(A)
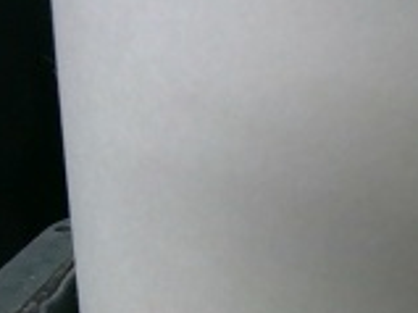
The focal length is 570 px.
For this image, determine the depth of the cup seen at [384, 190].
4.8 cm
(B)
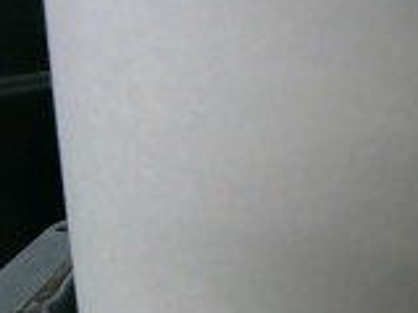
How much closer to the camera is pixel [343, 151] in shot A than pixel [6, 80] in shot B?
125.7 cm
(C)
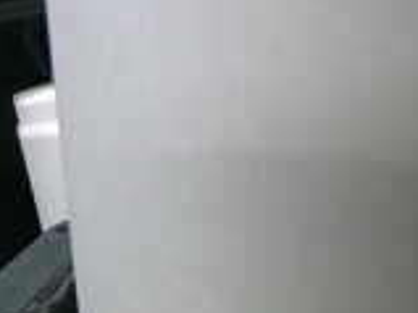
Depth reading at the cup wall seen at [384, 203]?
4.8 cm
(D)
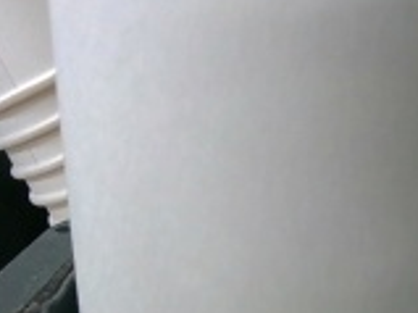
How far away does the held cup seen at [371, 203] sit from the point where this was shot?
4.9 cm
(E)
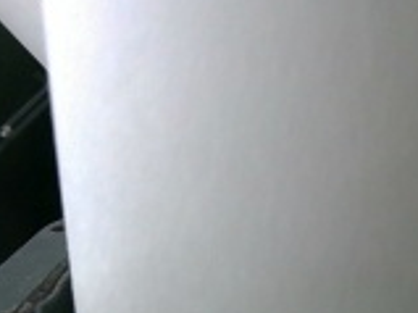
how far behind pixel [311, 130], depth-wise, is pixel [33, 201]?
135.2 cm
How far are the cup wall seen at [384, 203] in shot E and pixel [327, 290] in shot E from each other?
1.0 cm
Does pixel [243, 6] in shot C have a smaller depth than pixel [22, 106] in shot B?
yes
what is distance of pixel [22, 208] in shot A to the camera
134.7 cm
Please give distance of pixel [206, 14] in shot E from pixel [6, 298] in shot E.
4.3 cm
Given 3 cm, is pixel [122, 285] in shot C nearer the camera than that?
no
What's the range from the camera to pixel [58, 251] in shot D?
8.7 cm
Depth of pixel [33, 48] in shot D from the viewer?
24.1 cm
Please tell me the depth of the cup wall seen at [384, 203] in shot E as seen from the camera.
4.9 cm
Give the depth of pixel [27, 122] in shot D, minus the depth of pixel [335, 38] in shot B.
20.2 cm
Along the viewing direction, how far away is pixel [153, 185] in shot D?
5.6 cm
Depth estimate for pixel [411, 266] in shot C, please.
4.8 cm
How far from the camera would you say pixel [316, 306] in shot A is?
5.1 cm
